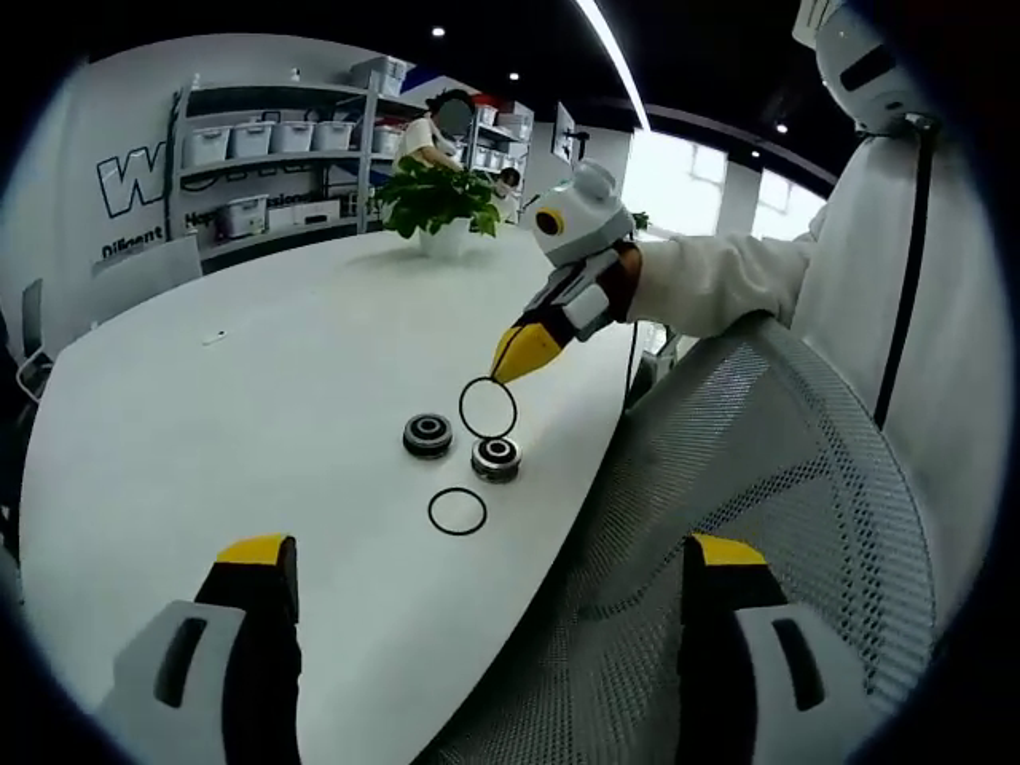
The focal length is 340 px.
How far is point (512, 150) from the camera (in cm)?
398.7
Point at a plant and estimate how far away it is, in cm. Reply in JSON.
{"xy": [431, 198], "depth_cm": 77.7}
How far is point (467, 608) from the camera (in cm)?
18.0
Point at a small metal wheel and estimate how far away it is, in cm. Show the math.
Position in the image: (426, 431)
Opposite edges: (404, 435), (451, 435)
Span in the image = 451 - 404 = 47 px
Real span ≈ 4.2 cm
Distance = focal length * real span / span in the image = 340 * 4.2 / 47 = 30.4 cm
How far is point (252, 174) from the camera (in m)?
1.666
